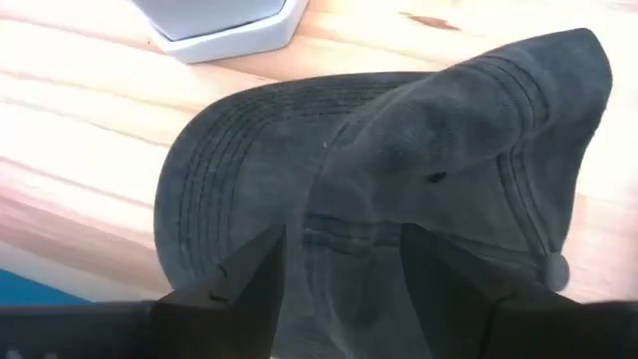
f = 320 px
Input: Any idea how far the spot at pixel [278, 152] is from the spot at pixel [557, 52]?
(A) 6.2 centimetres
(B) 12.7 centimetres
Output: B
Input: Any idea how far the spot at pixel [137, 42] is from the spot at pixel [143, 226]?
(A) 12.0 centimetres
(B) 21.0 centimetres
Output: A
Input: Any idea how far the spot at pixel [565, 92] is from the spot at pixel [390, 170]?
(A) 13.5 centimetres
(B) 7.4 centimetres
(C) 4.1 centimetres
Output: B
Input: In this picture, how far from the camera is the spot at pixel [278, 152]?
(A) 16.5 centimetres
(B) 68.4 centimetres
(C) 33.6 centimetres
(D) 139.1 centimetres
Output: A
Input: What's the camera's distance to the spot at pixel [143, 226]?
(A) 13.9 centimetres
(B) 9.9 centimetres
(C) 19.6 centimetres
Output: C
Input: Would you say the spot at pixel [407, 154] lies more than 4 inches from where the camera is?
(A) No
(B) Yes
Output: B
